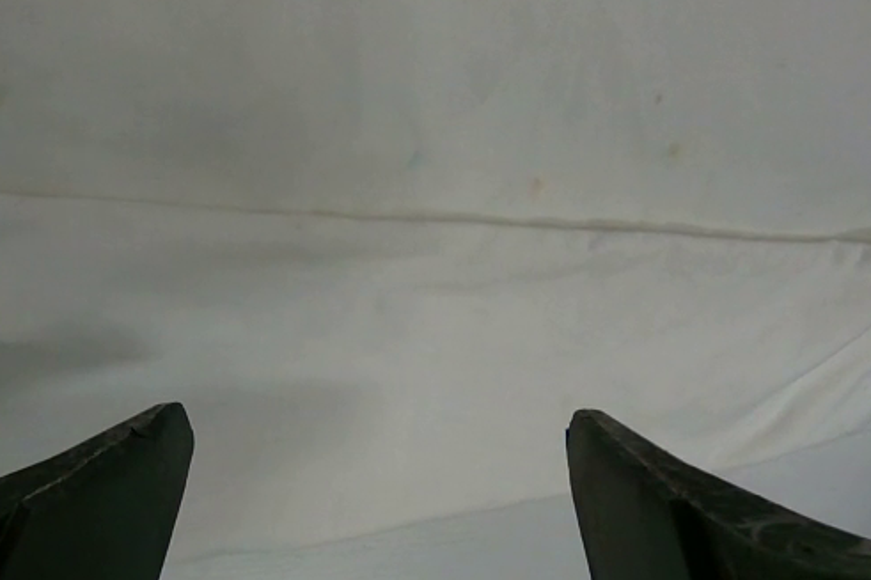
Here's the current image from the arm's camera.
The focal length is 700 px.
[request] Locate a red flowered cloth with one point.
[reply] No red flowered cloth in view.
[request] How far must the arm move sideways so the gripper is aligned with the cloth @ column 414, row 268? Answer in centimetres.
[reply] right 0.9
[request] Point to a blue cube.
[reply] No blue cube visible.
